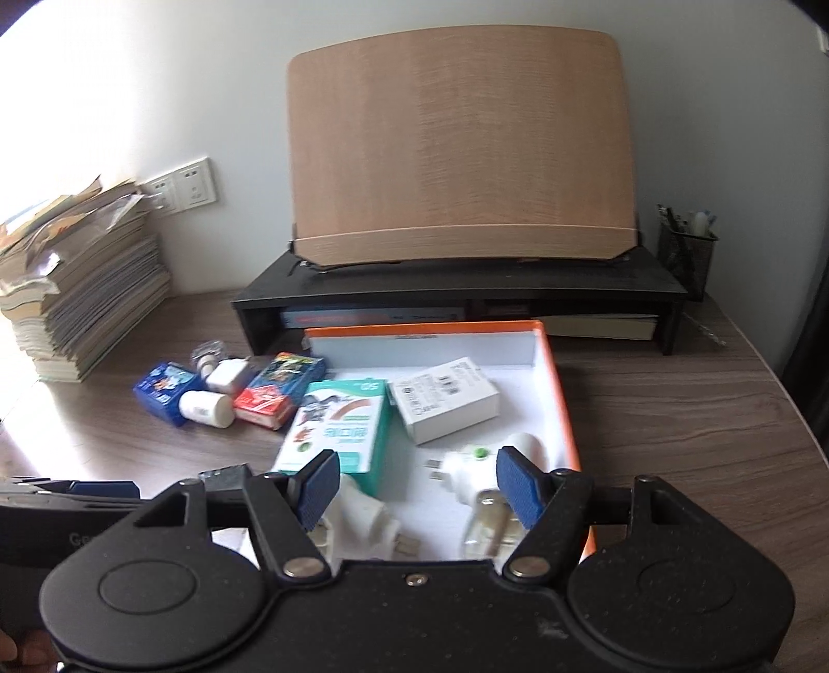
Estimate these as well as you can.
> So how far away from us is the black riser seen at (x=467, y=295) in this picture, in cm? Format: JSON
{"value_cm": 36.0}
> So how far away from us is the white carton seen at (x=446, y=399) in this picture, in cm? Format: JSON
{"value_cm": 30.3}
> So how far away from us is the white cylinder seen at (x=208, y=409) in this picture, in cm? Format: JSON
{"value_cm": 32.9}
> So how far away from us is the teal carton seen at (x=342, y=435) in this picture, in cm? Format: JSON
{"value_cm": 27.7}
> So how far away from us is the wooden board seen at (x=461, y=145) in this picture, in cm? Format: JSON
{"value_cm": 35.9}
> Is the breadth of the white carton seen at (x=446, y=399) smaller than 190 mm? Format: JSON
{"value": true}
